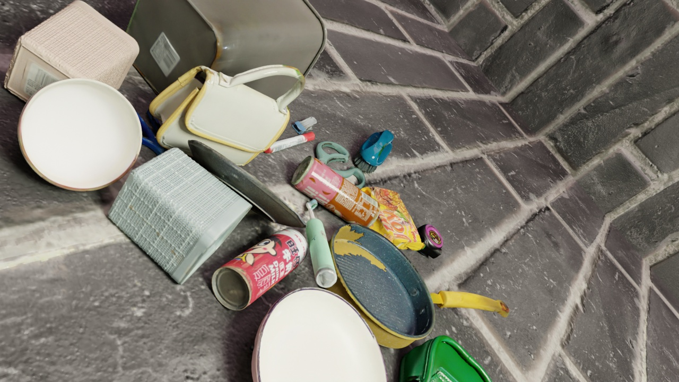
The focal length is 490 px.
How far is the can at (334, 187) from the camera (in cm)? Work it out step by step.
Edges: (297, 167), (376, 219)
Actual size across the line of sight: about 15.5 cm
Apparent size = sqrt((376 - 297)^2 + (219 - 167)^2) = 95 px
Distance = focal length * actual size / apparent size = 490 * 15.5 / 95 = 79.9 cm
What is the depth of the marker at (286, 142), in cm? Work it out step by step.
Edges: (264, 151), (315, 135)
Actual size across the line of sight: about 9.1 cm
Apparent size = sqrt((315 - 264)^2 + (151 - 135)^2) = 53 px
Distance = focal length * actual size / apparent size = 490 * 9.1 / 53 = 84.1 cm
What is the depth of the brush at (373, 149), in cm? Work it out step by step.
Edges: (389, 130), (360, 170)
Actual size across the line of sight: about 9.9 cm
Apparent size = sqrt((389 - 360)^2 + (170 - 130)^2) = 49 px
Distance = focal length * actual size / apparent size = 490 * 9.9 / 49 = 99.0 cm
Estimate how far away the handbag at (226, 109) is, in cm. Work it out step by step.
Edges: (150, 114), (290, 113)
Actual size across the line of sight: about 18.2 cm
Apparent size = sqrt((290 - 150)^2 + (114 - 113)^2) = 140 px
Distance = focal length * actual size / apparent size = 490 * 18.2 / 140 = 63.7 cm
